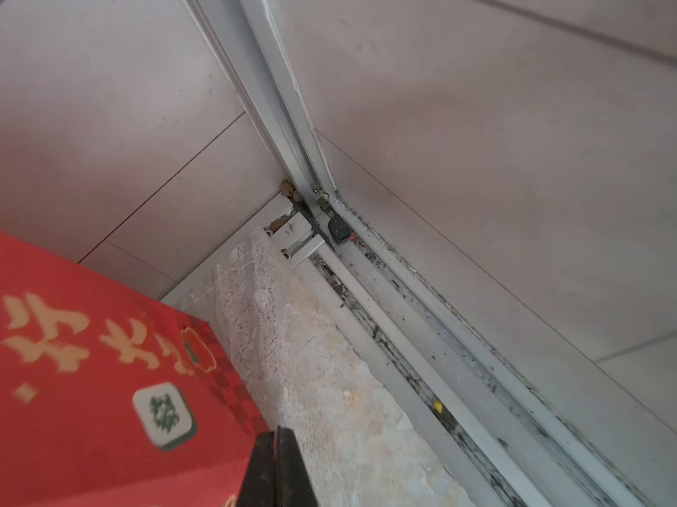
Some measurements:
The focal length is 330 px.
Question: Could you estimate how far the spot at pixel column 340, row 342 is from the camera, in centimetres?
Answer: 23.1 cm.

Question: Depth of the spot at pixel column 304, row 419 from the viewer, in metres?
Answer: 0.217 m.

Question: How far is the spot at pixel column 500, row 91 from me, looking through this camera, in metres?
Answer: 0.099 m.

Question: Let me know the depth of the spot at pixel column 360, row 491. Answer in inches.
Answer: 7.7 in.

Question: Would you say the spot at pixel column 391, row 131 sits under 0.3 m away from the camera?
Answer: Yes.

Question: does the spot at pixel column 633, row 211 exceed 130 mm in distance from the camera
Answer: No.

